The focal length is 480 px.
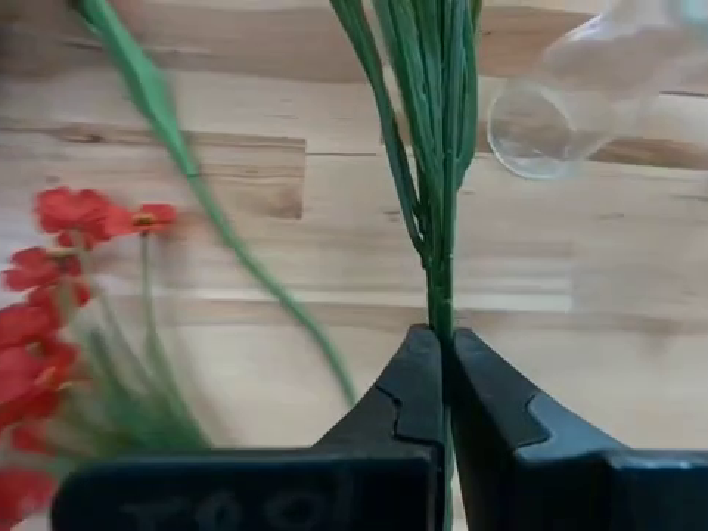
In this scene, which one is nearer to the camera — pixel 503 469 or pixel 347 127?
pixel 503 469

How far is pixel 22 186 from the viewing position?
25.6 cm

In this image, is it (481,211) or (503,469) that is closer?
(503,469)

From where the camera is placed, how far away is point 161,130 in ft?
0.848

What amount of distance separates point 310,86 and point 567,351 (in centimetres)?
20.4

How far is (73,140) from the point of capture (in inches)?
10.13

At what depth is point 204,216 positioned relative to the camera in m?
0.258

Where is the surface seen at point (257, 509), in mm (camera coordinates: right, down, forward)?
(-7, 18, 37)

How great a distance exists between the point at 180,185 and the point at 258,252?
0.053m

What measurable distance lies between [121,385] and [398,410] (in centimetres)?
22.4

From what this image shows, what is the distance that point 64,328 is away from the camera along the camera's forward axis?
24.7cm

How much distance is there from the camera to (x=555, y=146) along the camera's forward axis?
263 millimetres

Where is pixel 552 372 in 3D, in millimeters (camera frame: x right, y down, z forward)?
(112, 60, 259)

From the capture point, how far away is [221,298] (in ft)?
0.844

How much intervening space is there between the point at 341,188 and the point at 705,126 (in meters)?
0.220

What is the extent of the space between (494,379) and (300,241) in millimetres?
192

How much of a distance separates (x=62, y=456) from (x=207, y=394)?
66mm

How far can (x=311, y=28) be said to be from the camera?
26.2 cm

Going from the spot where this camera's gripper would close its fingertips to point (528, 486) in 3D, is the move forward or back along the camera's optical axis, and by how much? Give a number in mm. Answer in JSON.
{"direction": "back", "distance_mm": 55}

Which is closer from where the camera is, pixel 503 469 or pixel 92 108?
pixel 503 469

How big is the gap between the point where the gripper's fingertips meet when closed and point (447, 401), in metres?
0.021

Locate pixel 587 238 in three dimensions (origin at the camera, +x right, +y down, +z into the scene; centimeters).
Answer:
(13.4, -1.6, 26.1)

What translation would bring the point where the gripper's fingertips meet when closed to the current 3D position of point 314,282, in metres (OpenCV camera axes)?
(-0.041, -0.011, 0.151)

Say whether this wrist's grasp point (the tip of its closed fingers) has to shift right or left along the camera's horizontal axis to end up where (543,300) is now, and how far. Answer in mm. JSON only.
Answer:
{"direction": "right", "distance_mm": 86}

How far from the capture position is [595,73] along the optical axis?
0.264 meters
